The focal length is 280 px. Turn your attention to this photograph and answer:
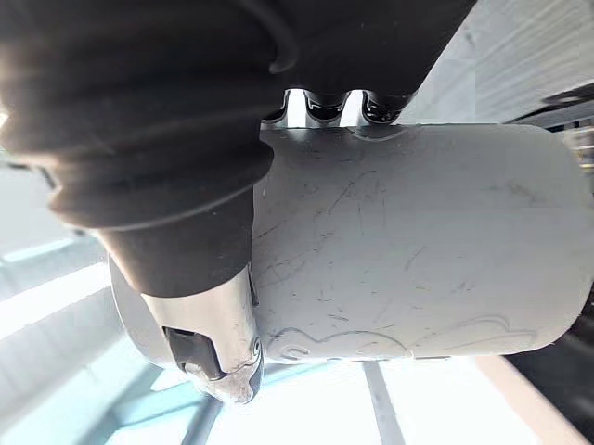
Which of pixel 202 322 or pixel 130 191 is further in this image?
pixel 202 322

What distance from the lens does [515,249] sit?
8.8 cm

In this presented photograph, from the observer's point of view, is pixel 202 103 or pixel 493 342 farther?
pixel 493 342

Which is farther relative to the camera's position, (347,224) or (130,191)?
(347,224)

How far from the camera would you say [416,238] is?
0.086 metres

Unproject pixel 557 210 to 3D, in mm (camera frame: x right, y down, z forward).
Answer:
(89, -7, 92)

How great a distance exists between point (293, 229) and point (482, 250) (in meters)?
0.059

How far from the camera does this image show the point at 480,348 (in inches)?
3.63

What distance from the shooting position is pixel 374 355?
9.1cm

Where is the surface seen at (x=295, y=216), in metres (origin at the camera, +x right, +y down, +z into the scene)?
(0.002, -0.005, 0.085)

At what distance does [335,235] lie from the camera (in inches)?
3.36

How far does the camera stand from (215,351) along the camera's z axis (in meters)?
0.077

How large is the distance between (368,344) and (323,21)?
86mm

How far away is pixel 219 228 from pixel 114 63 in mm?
33

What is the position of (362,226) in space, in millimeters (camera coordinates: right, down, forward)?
(22, -2, 85)

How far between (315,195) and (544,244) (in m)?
0.076

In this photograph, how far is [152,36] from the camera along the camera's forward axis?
0.041m

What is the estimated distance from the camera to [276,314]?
0.089 m

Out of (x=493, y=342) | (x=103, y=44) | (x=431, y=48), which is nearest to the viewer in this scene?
(x=103, y=44)

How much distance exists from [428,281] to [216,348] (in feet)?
0.217

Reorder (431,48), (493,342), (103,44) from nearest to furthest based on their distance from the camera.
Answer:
(103,44)
(431,48)
(493,342)

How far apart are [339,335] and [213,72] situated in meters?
0.077

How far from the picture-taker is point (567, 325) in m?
0.096
